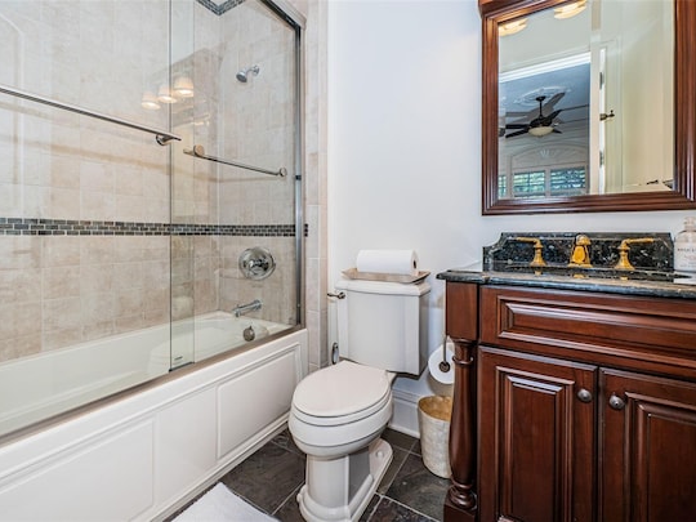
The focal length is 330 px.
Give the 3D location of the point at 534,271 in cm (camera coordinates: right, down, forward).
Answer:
(64, 4, 117)

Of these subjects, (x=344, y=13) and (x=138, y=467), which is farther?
(x=344, y=13)

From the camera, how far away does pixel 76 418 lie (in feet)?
3.03

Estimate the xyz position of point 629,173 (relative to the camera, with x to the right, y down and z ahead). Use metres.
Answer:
(1.02, -0.32, 1.27)

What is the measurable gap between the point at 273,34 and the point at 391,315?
1.74 metres

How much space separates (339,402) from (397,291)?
54 cm

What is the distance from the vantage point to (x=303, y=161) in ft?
6.27

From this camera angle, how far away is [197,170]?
1.86m

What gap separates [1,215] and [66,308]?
0.48 metres

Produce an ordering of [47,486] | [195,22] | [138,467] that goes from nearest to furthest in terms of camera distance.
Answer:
[47,486] < [138,467] < [195,22]

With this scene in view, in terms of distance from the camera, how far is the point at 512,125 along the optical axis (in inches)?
57.0

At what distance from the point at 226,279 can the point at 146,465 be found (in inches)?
42.3

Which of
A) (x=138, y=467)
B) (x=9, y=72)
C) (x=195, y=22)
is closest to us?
(x=138, y=467)

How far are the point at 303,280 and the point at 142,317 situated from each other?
0.94m

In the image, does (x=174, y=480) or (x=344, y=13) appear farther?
(x=344, y=13)

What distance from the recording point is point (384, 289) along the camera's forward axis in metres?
1.49

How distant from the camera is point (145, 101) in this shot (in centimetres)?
176

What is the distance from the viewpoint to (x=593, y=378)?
0.90m

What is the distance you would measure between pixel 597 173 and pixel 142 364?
2.03 metres

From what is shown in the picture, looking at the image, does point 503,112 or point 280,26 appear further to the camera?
point 280,26

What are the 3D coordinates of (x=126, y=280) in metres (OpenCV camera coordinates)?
(-1.22, 0.11, 1.72)

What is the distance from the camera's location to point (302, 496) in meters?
1.24

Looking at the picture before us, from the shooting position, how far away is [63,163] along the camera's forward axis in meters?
1.47
